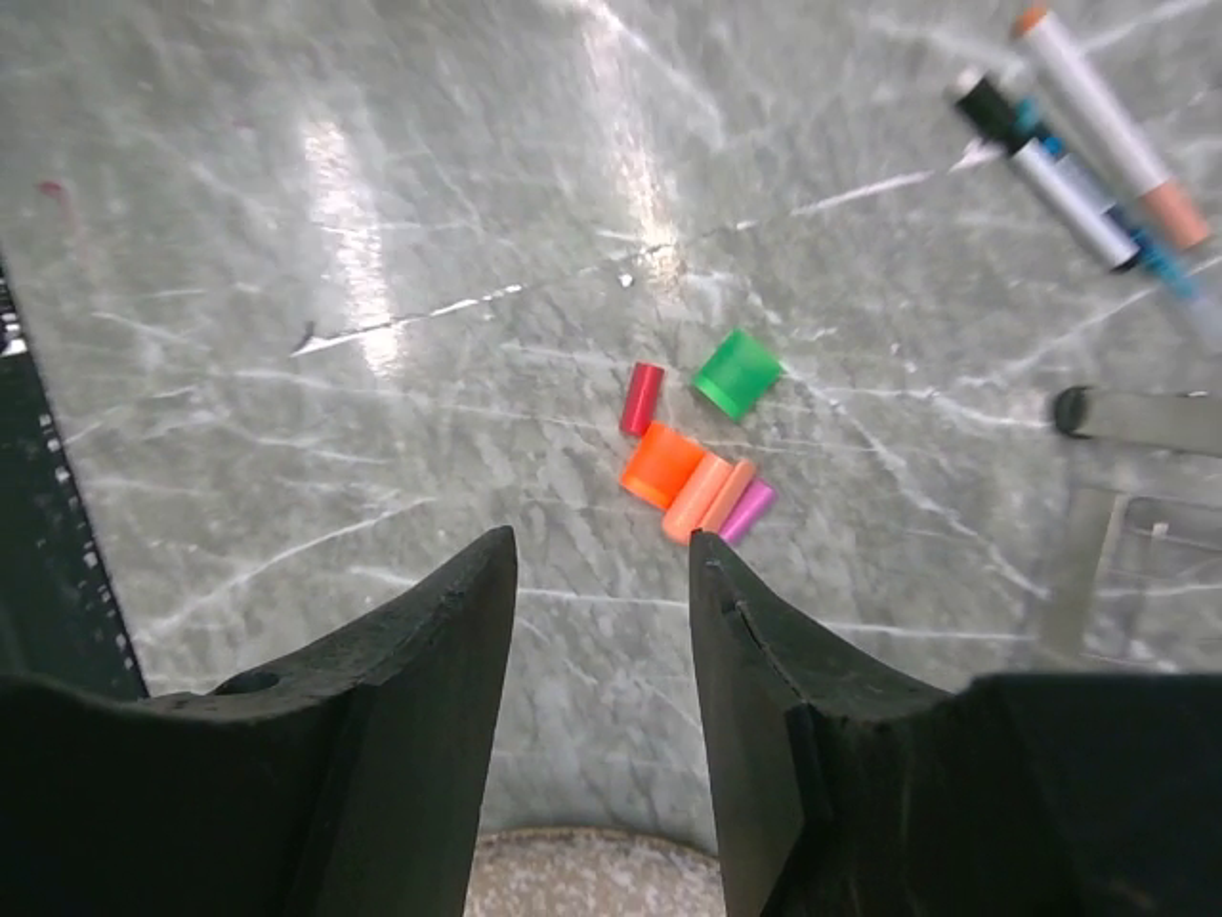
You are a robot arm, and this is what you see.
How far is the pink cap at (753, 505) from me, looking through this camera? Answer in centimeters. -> 32.0 centimeters
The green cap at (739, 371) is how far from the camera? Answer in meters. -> 0.314 meters
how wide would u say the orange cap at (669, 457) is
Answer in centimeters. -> 2.5 centimeters
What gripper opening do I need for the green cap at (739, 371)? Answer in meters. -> 0.026 meters
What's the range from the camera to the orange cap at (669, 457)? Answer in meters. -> 0.317 meters
